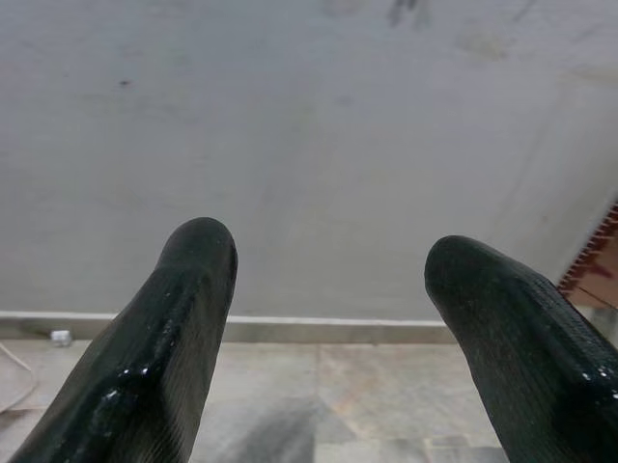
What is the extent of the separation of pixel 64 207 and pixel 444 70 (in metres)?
0.821

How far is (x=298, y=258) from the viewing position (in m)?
0.938

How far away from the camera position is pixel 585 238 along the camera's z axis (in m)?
1.046

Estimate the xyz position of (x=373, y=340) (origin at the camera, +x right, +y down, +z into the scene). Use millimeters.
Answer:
(174, 316, 1131)

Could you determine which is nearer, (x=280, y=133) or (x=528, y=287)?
(x=528, y=287)

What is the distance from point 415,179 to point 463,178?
112 millimetres

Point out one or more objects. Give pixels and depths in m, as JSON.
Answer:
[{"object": "wall", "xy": [319, 126], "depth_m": 0.796}]

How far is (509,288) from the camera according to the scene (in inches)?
2.89

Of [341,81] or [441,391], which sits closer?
[341,81]

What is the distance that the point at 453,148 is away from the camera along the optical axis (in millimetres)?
849

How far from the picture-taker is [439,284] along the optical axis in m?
0.103

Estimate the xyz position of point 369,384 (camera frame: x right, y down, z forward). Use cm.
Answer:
(14.7, 40.0, 102.0)

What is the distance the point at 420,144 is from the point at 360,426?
26.01 inches

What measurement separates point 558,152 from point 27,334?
51.15 inches

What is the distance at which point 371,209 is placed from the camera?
89.6cm

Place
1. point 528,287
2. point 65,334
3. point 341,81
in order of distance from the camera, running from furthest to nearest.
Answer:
point 65,334 > point 341,81 > point 528,287

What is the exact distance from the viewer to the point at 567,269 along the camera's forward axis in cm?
110.6

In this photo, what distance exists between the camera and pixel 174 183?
81.4 cm
